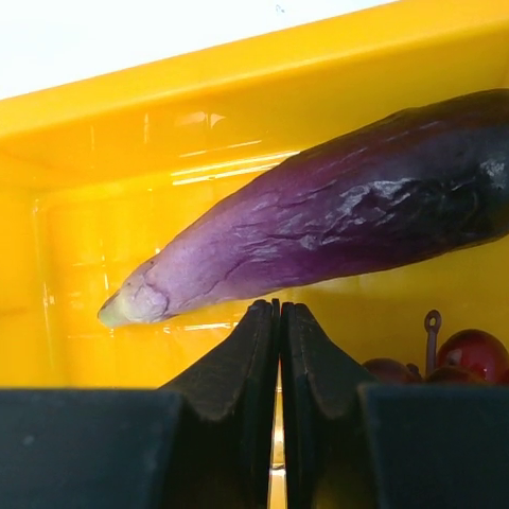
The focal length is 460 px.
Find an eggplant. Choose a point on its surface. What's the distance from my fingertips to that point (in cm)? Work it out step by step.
Where the fingertips would meet: pixel (278, 310), depth: about 14.9 cm
Eggplant: pixel (433, 180), depth: about 11.7 cm
Ahead = object depth - fingertip depth = 11.7 - 14.9 = -3.2 cm
Right of the fingertips: about 4.0 cm
Down from the fingertips: about -3.7 cm
Distance = sqrt(ahead^2 + right^2 + down^2) = sqrt((-3.2)^2 + 4.0^2 + (-3.7)^2) = 6.3 cm
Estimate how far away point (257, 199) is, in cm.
13.5
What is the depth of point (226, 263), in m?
0.14
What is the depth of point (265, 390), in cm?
9.4
